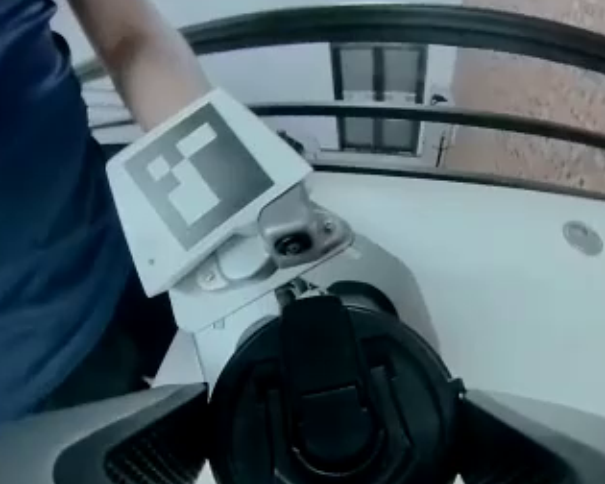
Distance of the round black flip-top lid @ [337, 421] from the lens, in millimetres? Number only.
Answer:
85
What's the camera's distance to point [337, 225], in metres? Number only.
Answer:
0.152
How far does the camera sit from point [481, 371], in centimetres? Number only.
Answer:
24.2
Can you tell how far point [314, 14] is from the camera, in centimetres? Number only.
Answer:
49.7
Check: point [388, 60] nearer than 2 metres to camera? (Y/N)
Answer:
N.
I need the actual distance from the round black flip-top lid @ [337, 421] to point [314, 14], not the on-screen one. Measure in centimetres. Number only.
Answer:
66.0
